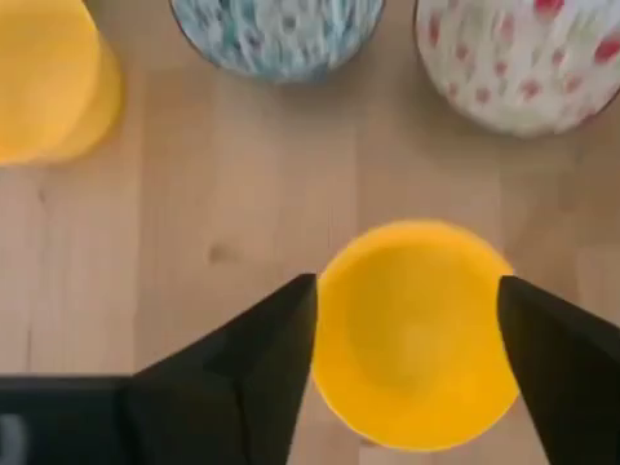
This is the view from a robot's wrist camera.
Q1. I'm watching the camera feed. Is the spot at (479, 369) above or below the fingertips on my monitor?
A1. below

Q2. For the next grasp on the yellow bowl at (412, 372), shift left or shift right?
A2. right

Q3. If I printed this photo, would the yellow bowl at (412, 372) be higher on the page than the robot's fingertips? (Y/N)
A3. N

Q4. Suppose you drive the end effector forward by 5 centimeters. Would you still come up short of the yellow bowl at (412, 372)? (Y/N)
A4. Y

